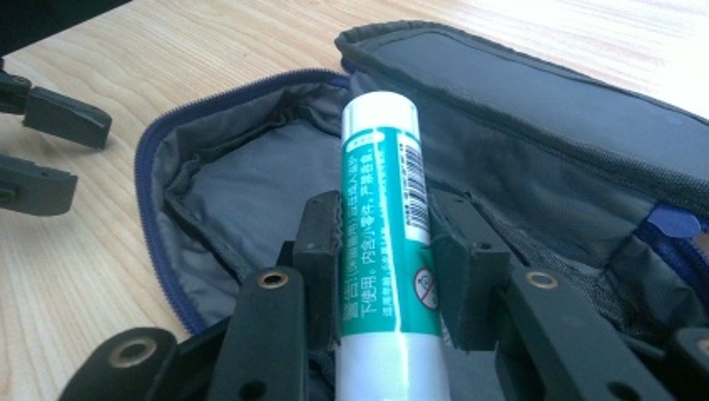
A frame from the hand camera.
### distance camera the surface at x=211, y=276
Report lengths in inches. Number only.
5.8

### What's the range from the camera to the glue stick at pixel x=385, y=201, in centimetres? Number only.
9.2

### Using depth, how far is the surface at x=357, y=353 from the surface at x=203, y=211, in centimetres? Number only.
12.0

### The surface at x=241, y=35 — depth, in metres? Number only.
0.299

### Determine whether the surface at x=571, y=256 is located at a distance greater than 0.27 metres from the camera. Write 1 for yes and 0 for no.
0

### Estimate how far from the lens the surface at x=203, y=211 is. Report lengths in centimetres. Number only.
17.0

